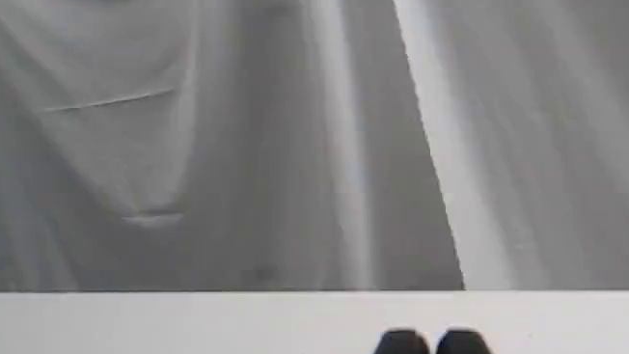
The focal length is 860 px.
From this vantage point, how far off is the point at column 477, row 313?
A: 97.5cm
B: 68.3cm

B

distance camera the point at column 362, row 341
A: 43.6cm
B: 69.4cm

B

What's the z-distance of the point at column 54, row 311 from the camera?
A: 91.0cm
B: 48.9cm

A

